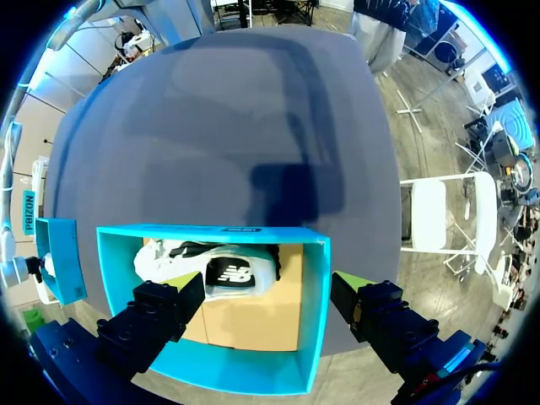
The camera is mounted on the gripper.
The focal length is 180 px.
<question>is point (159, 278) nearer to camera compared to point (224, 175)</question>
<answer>yep</answer>
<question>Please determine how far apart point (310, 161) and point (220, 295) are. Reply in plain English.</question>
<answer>The estimated distance from point (220, 295) to point (310, 161) is 29 cm.</answer>
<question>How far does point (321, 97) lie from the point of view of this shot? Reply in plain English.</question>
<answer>Point (321, 97) appears at a camera distance of 35 cm.</answer>
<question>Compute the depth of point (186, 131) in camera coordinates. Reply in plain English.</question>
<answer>Seen from the camera, point (186, 131) lies at a depth of 35 cm.</answer>
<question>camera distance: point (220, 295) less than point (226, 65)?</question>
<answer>yep</answer>
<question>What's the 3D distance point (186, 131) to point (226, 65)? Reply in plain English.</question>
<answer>Measured in 3D, the distance from point (186, 131) to point (226, 65) is 22 cm.</answer>
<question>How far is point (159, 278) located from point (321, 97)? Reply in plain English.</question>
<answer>The estimated distance from point (321, 97) to point (159, 278) is 50 cm.</answer>
